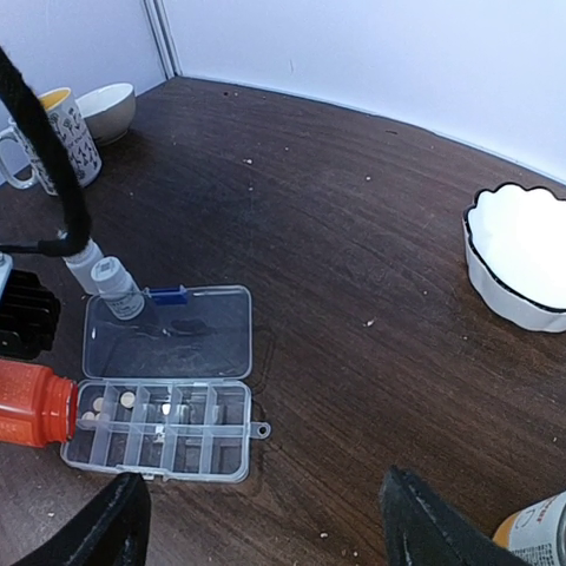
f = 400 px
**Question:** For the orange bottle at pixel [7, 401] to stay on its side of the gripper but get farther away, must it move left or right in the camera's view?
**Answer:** Left.

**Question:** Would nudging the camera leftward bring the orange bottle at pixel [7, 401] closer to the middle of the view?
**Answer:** Yes.

